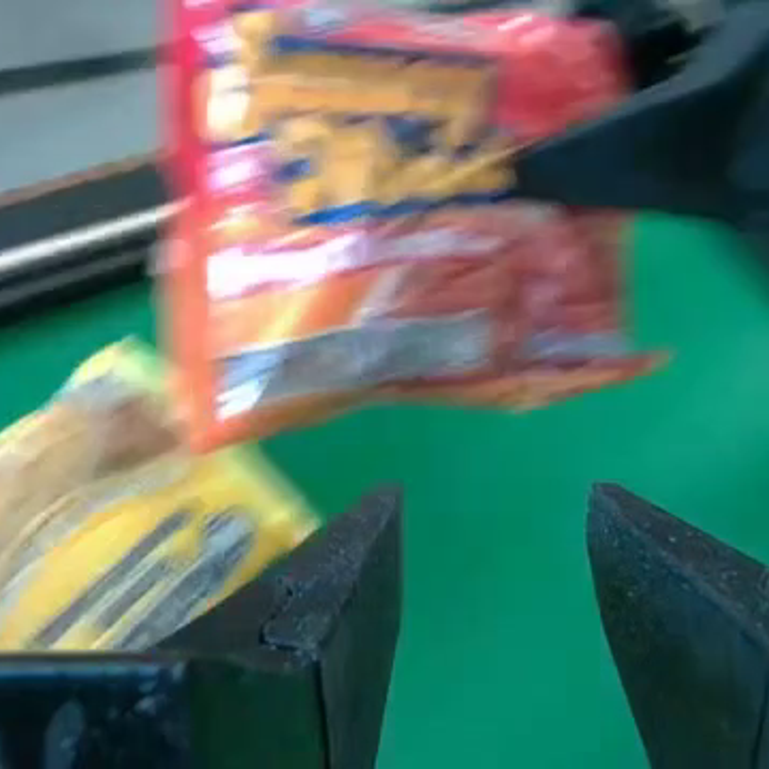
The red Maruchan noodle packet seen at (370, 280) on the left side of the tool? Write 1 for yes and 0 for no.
1

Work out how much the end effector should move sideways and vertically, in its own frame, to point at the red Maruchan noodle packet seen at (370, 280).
Left by 2.6 cm; up by 2.3 cm

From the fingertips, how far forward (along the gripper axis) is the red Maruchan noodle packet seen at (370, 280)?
Approx. 7.2 cm

